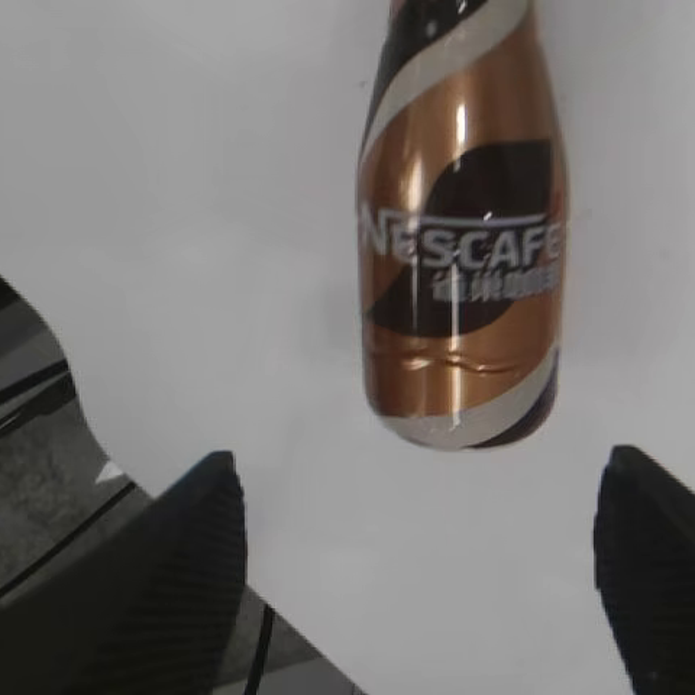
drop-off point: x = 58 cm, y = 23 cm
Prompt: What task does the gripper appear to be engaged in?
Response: Reaching for a bottle

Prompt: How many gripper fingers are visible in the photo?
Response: Two gripper fingers are visible.

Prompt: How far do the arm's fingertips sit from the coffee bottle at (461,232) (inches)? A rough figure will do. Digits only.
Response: 3

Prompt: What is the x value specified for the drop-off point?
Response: 58 cm

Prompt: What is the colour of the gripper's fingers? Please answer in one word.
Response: Black

